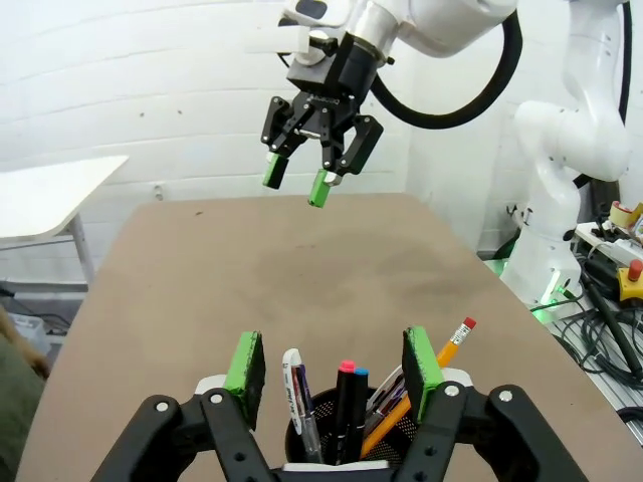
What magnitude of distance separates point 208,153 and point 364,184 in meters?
0.71

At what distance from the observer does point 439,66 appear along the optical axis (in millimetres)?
1437

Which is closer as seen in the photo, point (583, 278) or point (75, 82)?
point (583, 278)

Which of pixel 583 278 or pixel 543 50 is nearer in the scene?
pixel 583 278

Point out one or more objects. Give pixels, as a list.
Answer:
- holder [327,414]

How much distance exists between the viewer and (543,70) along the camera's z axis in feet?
5.16

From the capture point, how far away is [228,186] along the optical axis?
1.54 metres

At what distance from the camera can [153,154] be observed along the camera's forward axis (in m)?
1.42

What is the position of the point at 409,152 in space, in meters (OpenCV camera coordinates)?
(0.406, -0.431, 1.604)

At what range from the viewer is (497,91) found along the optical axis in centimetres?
35.2

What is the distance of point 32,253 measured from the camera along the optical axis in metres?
1.53

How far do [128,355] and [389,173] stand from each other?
1473 millimetres

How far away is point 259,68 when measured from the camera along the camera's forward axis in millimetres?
1347

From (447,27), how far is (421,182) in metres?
1.41

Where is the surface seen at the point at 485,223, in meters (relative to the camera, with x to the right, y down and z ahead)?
(0.926, -0.126, 1.903)

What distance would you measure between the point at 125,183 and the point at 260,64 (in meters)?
0.78

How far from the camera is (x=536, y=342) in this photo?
37.6 cm
